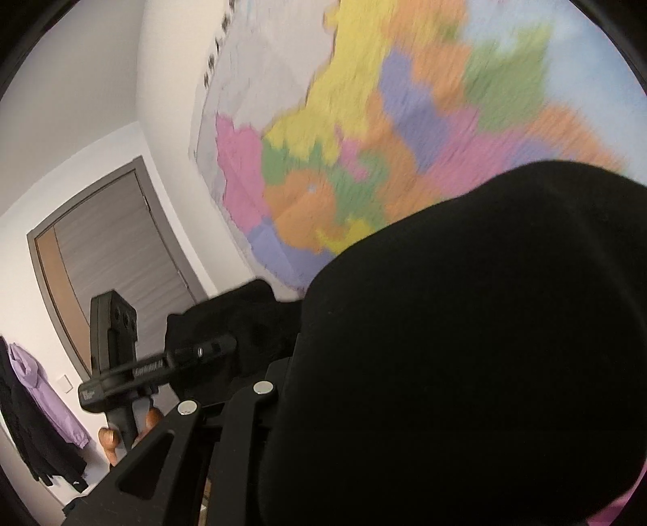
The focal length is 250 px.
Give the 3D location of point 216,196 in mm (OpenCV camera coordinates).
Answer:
(-245, -186, 521)

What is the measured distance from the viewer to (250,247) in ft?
1.699

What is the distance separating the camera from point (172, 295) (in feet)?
3.760

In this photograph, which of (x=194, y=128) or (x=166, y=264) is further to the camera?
(x=166, y=264)

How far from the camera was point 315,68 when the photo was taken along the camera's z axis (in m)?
0.175

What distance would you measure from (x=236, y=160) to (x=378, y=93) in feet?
0.946

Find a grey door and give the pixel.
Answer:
(100, 250)

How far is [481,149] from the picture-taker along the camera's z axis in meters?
0.127

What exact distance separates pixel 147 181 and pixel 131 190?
0.381 feet

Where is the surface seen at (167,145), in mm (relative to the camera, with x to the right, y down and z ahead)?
(-557, -469, 674)

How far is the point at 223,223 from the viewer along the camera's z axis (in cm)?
57.6

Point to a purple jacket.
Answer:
[45,397]

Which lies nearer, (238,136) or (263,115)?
(263,115)

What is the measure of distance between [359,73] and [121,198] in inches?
59.63

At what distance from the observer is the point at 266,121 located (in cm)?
26.7

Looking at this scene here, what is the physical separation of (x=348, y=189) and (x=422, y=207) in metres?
0.081

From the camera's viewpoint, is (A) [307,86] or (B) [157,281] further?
(B) [157,281]

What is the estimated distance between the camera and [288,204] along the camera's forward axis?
329 mm

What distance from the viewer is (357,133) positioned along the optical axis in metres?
0.194
